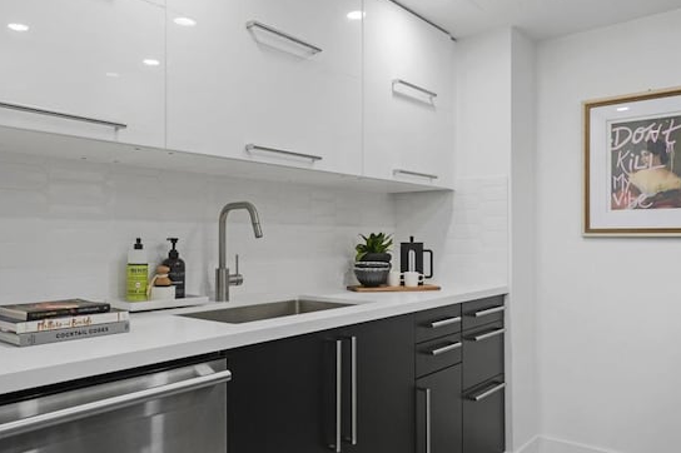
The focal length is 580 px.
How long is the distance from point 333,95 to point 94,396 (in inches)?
60.8

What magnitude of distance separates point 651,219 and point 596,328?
2.08 ft

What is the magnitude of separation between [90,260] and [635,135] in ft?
8.80

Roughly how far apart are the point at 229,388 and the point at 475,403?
1.56 meters

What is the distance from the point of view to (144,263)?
6.65ft

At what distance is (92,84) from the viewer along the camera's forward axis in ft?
5.05

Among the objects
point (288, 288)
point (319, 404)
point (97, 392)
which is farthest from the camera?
point (288, 288)

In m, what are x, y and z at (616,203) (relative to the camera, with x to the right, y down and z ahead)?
(1.44, -0.12, 3.09)

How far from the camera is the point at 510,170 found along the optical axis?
3064 mm

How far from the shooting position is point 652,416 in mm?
2968

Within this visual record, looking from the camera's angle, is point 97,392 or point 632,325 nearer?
point 97,392

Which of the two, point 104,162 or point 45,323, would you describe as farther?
point 104,162

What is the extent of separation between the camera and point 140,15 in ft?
5.43

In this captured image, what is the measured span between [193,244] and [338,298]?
0.66 metres

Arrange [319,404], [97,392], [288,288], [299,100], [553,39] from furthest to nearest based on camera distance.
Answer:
[553,39], [288,288], [299,100], [319,404], [97,392]

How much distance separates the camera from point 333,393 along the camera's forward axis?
1844 millimetres

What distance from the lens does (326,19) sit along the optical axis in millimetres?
2305

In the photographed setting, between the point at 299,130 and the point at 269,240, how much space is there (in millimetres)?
633

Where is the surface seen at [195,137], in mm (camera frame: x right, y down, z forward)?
(-456, -281, 1803)

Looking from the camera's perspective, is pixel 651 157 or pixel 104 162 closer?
pixel 104 162

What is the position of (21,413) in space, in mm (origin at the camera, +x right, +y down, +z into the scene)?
(-617, 362, 1084)

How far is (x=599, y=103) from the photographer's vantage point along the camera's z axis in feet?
10.3

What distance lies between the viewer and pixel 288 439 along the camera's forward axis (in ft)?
5.49
